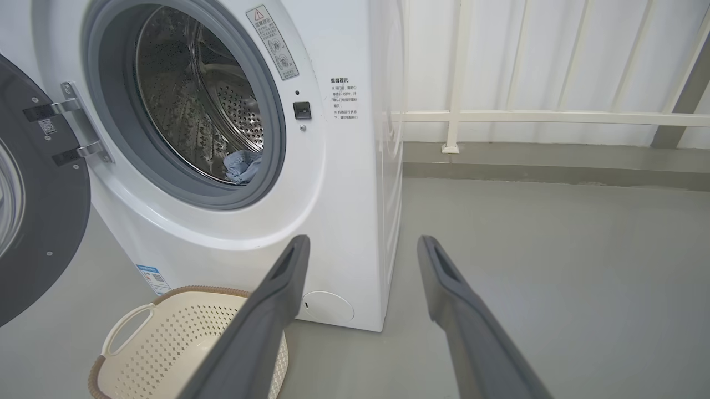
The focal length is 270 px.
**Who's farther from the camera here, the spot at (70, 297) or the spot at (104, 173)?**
the spot at (70, 297)

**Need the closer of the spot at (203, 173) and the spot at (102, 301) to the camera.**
the spot at (203, 173)

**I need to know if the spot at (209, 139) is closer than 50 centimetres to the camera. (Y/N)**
N

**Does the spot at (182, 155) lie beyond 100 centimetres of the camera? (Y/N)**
N

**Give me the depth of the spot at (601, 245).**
66.9 centimetres

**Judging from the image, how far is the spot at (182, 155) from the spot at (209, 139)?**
16.5 centimetres

